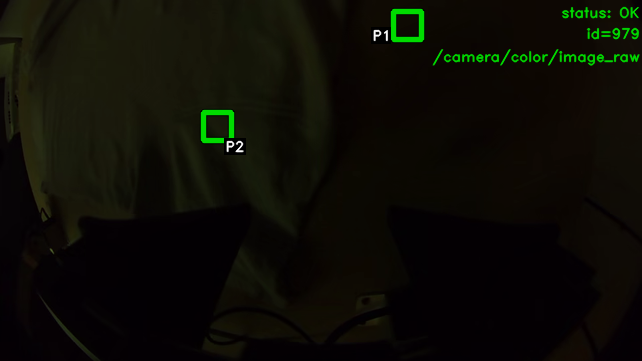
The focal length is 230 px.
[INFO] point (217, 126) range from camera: 139 mm.
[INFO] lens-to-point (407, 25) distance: 115 mm.
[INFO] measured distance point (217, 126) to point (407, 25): 136 mm.
